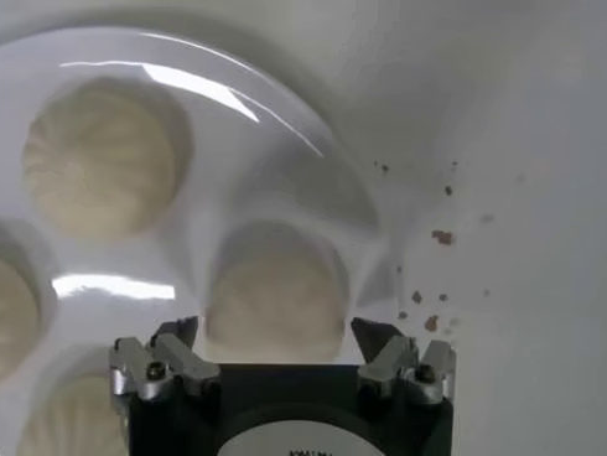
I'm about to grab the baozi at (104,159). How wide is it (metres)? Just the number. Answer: 0.084
